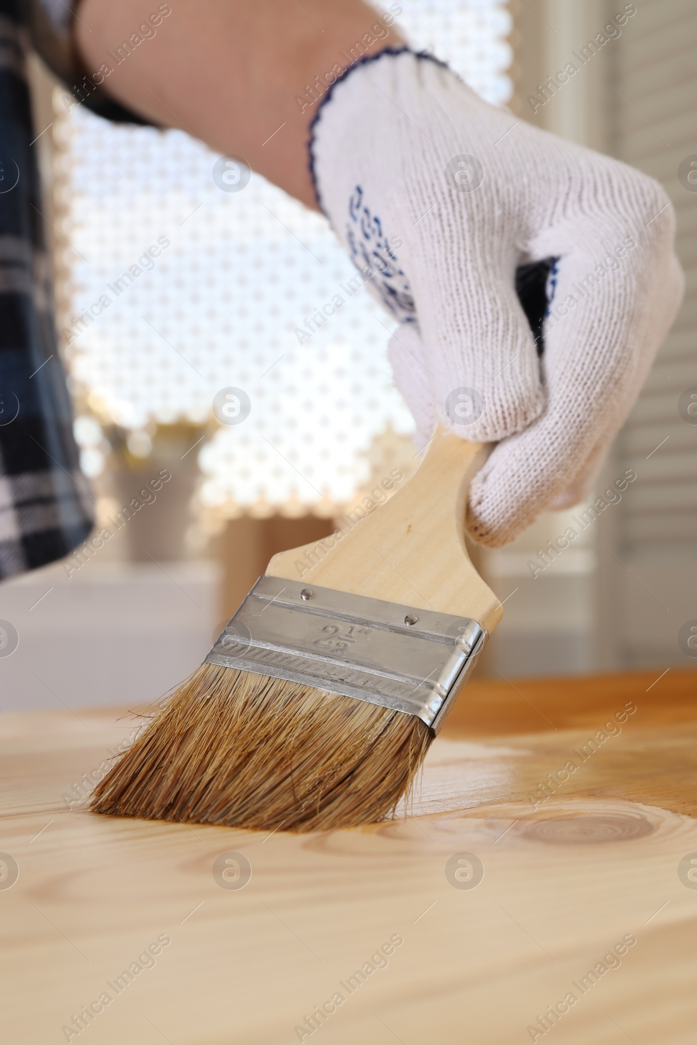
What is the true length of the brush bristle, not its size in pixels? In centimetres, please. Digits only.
7.9

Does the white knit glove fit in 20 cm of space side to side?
Yep.

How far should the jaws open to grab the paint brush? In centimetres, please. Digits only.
6.0

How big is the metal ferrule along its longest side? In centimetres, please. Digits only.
6.3

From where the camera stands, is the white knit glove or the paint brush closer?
paint brush

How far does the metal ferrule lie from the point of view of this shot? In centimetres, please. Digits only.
36.0

